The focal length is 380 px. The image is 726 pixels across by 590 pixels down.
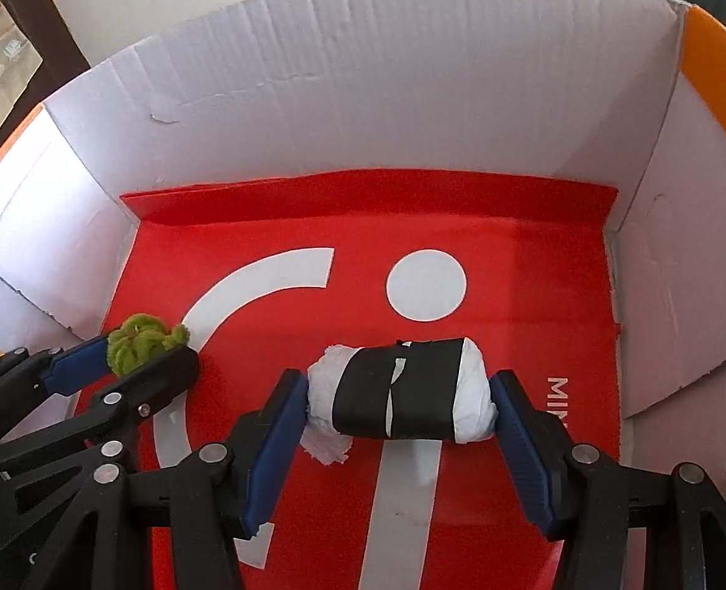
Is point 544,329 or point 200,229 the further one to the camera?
point 200,229

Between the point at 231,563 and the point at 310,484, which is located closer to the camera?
the point at 231,563

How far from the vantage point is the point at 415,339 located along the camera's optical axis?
0.144m

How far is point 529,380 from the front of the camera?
4.95 inches

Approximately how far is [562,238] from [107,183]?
24.3cm

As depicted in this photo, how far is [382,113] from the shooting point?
12.8cm

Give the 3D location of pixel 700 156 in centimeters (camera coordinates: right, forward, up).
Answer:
(8.6, 6.5, 3.5)

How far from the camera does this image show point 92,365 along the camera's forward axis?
0.474 ft

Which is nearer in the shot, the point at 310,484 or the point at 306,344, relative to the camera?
the point at 310,484

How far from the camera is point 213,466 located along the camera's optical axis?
7.1cm

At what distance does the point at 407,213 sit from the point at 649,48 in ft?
0.399

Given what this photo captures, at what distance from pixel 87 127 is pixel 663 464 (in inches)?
10.95

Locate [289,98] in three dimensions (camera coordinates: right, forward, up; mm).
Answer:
(-29, 130, 74)

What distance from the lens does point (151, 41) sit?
0.111m

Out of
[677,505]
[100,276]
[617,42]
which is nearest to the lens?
[677,505]

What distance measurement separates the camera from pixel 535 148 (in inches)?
4.87

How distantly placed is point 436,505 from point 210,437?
93mm

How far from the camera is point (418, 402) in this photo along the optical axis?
10.6 centimetres

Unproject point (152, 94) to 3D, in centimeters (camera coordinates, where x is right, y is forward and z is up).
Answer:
(-9.5, 13.3, 8.5)

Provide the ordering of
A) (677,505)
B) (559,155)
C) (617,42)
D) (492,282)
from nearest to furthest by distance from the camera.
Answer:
(677,505)
(617,42)
(559,155)
(492,282)

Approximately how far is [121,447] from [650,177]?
17.7 centimetres

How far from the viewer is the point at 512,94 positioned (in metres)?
0.108

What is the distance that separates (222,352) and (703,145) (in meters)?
0.189
